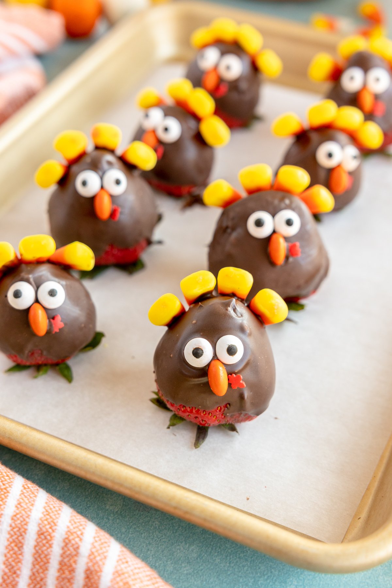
Q: Give the depth of the chocolate covered strawberry turkey located at (x=216, y=350) relative to the camera. (Unit: m)
A: 0.31
Q: Give the depth of the orange candy beak located at (x=218, y=377) relative to the camera. (Unit: m)
A: 0.31
Q: Give the depth of pixel (x=364, y=458) relative to the camera. (Unit: m)
A: 0.33
Q: Give the depth of pixel (x=261, y=477) relative to the camera. (Unit: m)
A: 0.32
Q: Give the depth of pixel (x=367, y=132) relative to the camera. (Unit: m)
A: 0.39
